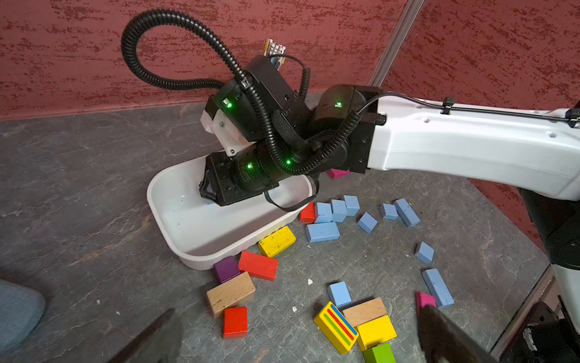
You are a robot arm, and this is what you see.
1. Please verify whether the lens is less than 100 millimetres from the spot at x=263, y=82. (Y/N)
N
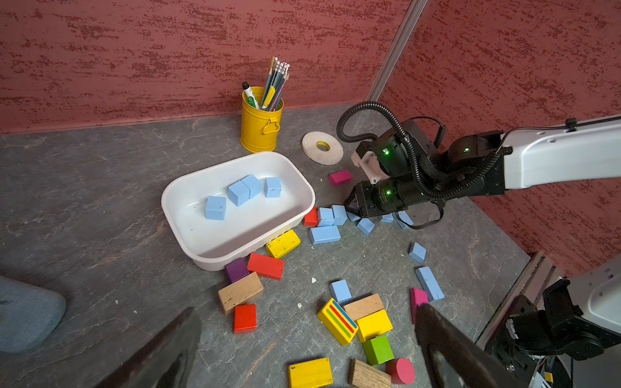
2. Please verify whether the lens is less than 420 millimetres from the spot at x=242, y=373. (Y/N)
Y
